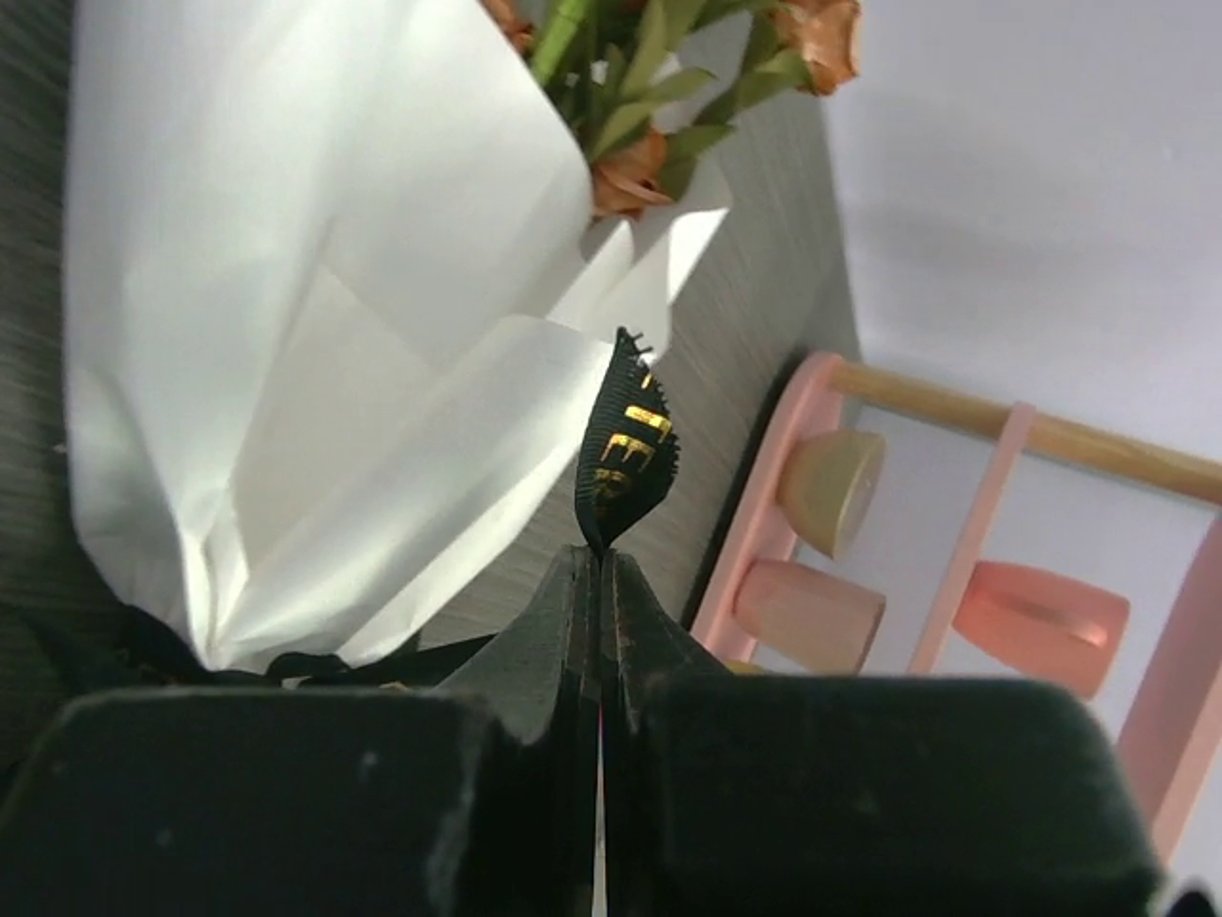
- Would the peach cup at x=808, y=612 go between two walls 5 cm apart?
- Nope.
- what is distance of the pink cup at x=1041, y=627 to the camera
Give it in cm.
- About 52.3 cm.
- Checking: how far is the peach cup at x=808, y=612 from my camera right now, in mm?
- About 608 mm.
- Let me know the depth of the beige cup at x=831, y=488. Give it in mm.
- About 602 mm.
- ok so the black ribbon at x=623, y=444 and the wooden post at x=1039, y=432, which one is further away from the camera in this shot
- The wooden post.
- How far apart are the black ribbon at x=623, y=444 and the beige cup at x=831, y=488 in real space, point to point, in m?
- About 0.499 m.
